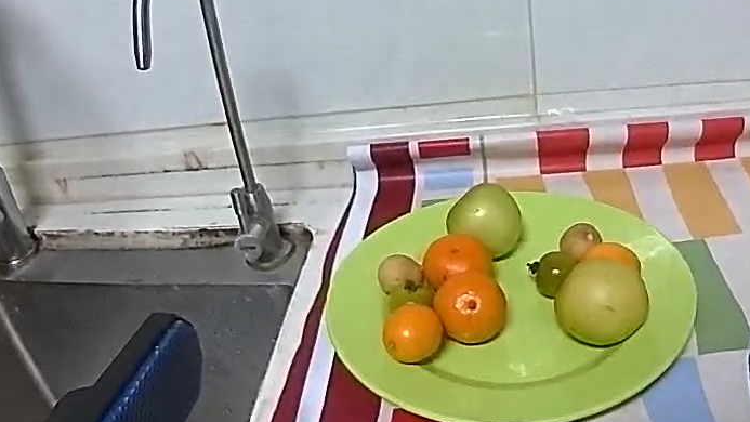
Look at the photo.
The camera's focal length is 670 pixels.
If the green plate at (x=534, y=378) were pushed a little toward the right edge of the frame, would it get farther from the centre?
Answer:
Yes
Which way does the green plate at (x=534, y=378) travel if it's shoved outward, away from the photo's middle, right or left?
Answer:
Right
